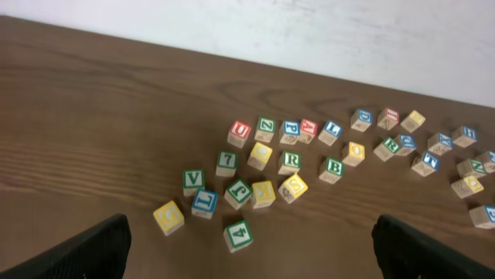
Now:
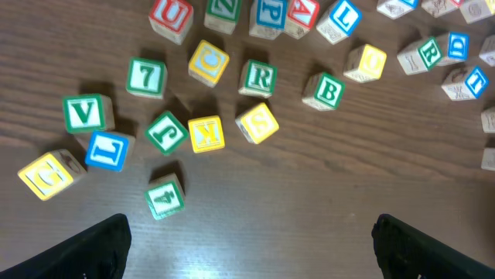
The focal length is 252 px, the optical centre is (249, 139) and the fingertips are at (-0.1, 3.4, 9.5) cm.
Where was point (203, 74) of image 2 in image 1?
[258, 158]
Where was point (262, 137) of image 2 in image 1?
[298, 193]
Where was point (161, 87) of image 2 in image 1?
[235, 166]
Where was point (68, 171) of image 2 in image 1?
[181, 213]
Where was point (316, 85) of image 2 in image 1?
[326, 164]
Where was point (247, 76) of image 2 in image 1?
[283, 160]
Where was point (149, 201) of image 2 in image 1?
[229, 234]
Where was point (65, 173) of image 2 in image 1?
[179, 213]
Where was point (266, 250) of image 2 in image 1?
out of view
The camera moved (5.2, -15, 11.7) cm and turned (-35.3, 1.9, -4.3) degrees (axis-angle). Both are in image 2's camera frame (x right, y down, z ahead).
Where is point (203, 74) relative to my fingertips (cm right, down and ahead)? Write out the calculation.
In image 1: (258, 158)
Lens distortion: small
With the camera's turn undone = (258, 158) rotated by (35.3, -1.9, 4.3) degrees = (255, -12)
Parallax in y = -12 − 74 = -86 px
Pixels from centre = -12 − 139 = -151 px
Depth = (focal length × move down − pixels from centre × move ahead) ÷ parallax = (252 × (-15) − (-151) × 11.7) ÷ (-86) = (-3780 − (-1766.7)) ÷ (-86) = -2013.3 ÷ (-86) = 23.4 cm
Right of the camera = (x − centre x) × depth ÷ focal length = (203 − 249) × 23.4 ÷ 252 = -4.3 cm
Down from the camera = (y − centre y) × depth ÷ focal length = (74 − 139) × 23.4 ÷ 252 = -6.0 cm
From the fingertips = (right, down, depth) − fingertips = (-4.3, -6.0, 23.4) − (-0.1, 3.4, 9.5) = (-4.2, -9.4, 13.9) cm
Between the fingers? no
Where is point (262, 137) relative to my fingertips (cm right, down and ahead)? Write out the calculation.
In image 1: (298, 193)
Lens distortion: small
With the camera's turn undone = (298, 193) rotated by (35.3, -1.9, 4.3) degrees = (294, 35)
Parallax in y = 35 − 137 = -102 px
Pixels from centre = 35 − 139 = -104 px
Depth = (focal length × move down − pixels from centre × move ahead) ÷ parallax = (252 × (-15) − (-104) × 11.7) ÷ (-102) = (-3780 − (-1216.8)) ÷ (-102) = -2563.2 ÷ (-102) = 25.1 cm
Right of the camera = (x − centre x) × depth ÷ focal length = (262 − 249) × 25.1 ÷ 252 = 1.3 cm
Down from the camera = (y − centre y) × depth ÷ focal length = (137 − 139) × 25.1 ÷ 252 = -0.2 cm
From the fingertips = (right, down, depth) − fingertips = (1.3, -0.2, 25.1) − (-0.1, 3.4, 9.5) = (1.4, -3.6, 15.6) cm
Between the fingers? no
